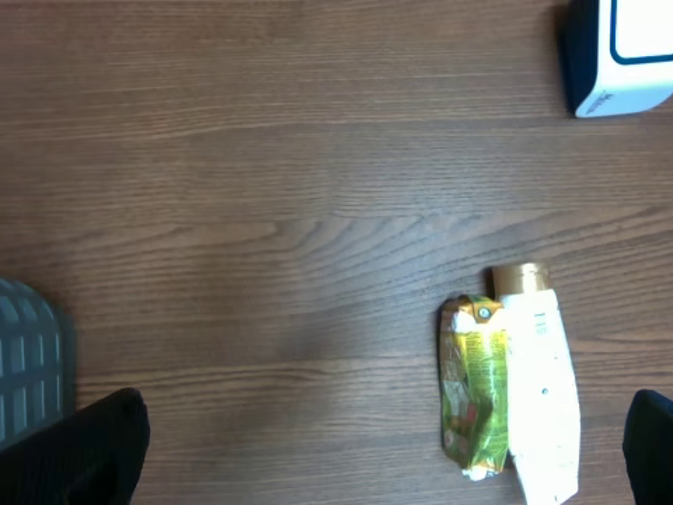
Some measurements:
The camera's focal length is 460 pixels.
Operator: Depth estimate for the grey basket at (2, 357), please. Use a full sentence.
Robot: From the viewpoint of this photo, the grey basket is 28.0 cm away.
Operator: How far left or right of the fingertips is the grey basket? Use a full sentence.
Robot: The TCP must translate sideways to align with the grey basket, by 23.4 cm to the left.
